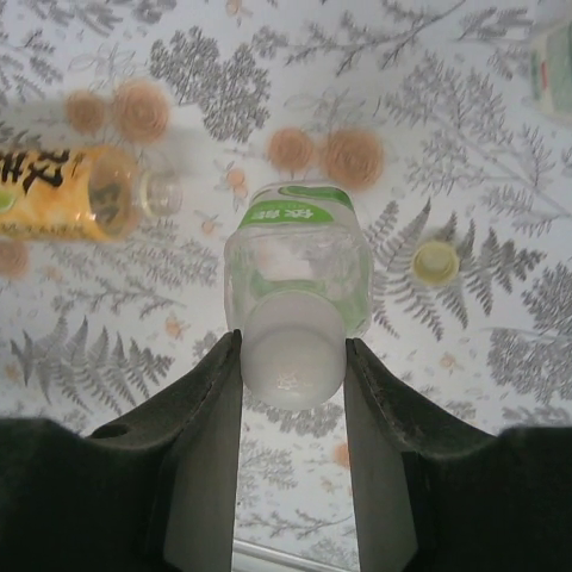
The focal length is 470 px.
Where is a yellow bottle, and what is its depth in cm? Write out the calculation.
Pixel: (91, 193)
Edges: (49, 150), (49, 238)
Size in the image = 238 - 150 = 88 px
Real size ≈ 5.6 cm
Distance = focal length × real size / size in the image = 470 × 5.6 / 88 = 29.9 cm
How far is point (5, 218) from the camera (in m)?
0.297
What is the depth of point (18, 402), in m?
0.444
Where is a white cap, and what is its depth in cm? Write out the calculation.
Pixel: (292, 350)
Edges: (293, 292), (293, 409)
Size in the image = 409 - 292 = 117 px
Real size ≈ 3.5 cm
Distance = focal length × real size / size in the image = 470 × 3.5 / 117 = 14.1 cm
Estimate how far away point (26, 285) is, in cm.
38.9
